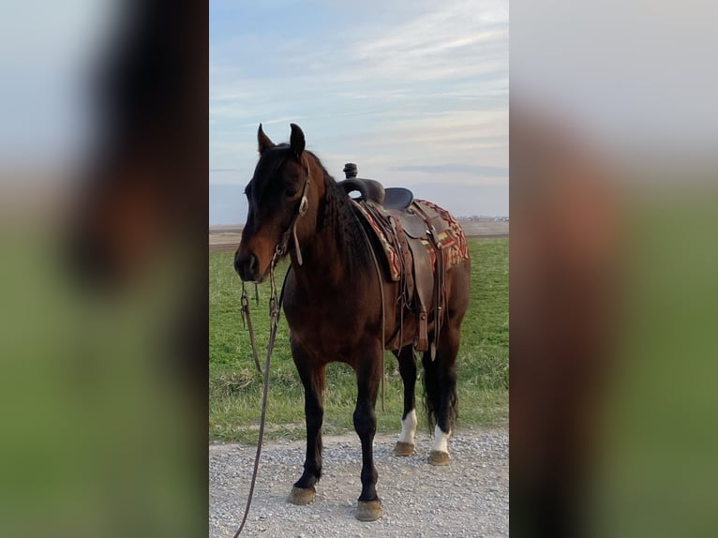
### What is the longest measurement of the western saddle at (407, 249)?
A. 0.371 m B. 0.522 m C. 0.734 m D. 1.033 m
D

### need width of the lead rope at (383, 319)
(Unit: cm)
1.7 cm

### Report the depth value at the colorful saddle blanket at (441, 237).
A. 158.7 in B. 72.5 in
A

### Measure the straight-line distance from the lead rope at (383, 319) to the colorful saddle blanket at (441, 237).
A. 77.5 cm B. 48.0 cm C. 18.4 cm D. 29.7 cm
A

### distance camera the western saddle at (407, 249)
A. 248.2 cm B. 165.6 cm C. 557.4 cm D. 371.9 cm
D

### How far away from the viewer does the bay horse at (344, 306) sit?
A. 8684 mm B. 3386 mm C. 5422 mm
B

